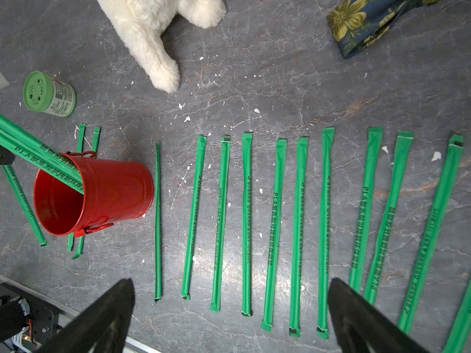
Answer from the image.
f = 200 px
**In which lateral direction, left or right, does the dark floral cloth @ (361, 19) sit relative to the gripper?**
Right

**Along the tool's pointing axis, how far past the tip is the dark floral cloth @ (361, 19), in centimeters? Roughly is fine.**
21 cm

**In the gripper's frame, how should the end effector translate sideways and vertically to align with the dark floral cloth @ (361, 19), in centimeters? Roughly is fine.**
Right: 14 cm and up: 13 cm

